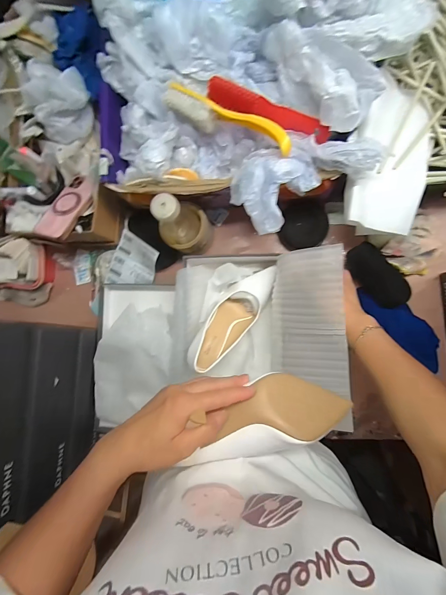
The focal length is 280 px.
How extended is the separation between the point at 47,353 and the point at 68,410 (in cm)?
12.8

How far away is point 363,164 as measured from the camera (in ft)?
1.255

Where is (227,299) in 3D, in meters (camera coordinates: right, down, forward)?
(0.009, 0.004, 0.546)

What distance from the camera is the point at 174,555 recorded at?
215mm

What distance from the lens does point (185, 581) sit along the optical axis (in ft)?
0.648

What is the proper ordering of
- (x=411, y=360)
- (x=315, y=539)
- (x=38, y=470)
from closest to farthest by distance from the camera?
(x=315, y=539) < (x=411, y=360) < (x=38, y=470)

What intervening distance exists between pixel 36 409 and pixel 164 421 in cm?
30.6

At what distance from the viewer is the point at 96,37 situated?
493 millimetres

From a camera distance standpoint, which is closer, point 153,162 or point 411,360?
point 411,360

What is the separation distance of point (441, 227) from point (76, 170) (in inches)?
28.37

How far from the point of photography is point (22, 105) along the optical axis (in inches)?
21.25

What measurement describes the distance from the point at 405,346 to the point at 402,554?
1.116 feet

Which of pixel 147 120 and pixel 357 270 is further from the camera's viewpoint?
pixel 357 270

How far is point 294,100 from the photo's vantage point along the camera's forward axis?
0.431 meters

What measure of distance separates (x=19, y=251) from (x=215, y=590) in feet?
2.029

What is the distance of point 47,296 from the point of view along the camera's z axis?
640 millimetres

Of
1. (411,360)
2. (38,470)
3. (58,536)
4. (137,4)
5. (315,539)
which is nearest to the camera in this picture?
(315,539)

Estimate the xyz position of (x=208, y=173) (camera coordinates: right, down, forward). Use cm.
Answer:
(-2.5, -20.9, 47.9)

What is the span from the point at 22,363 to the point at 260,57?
58.3 centimetres

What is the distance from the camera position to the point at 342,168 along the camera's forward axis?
407 millimetres

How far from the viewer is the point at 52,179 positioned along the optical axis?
0.525m

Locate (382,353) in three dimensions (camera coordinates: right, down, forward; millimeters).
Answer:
(220, 77, 390)

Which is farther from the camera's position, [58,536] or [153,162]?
[153,162]
